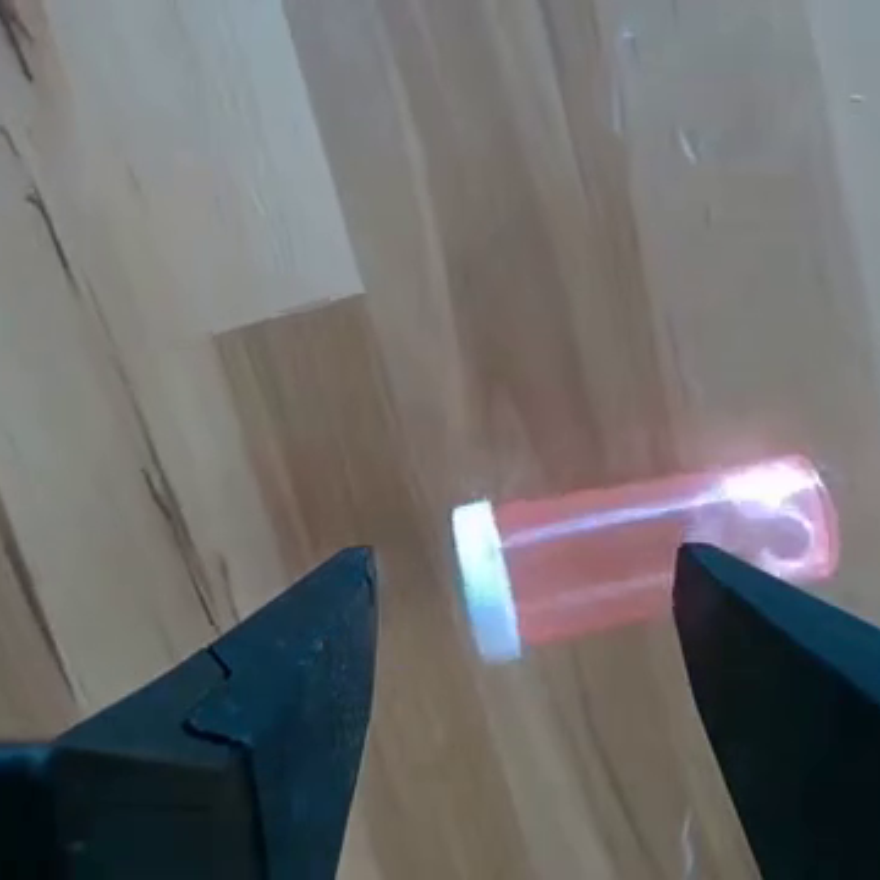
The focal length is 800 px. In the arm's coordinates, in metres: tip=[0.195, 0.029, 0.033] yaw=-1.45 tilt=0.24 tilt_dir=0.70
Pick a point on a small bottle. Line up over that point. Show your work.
Small bottle: pixel (644, 556)
Going straight down, the gripper lands at: (549, 510)
Error right in the image ≈ 0.017 m
Error up in the image ≈ -0.007 m
Image right, in the arm's axes = (cos(yaw), sin(yaw)) = (cos(-1.45), sin(-1.45)) = (0.121, -0.993)
Image up, in the arm's axes = (-sin(yaw), cos(yaw)) = (0.993, 0.121)
Move = error right * image right + error up * image up = 0.017 * (0.121, -0.993) + (-0.007) * (0.993, 0.121) = (-0.005, -0.018) m
Target = tip + move = (0.195, 0.029) + (-0.005, -0.018) = (0.190, 0.011) m
Distance to move = sqrt((-0.005)^2 + (-0.018)^2) = 0.019 m
Lined up already (within 0.02 m)? 0.019 < 0.02, so yes
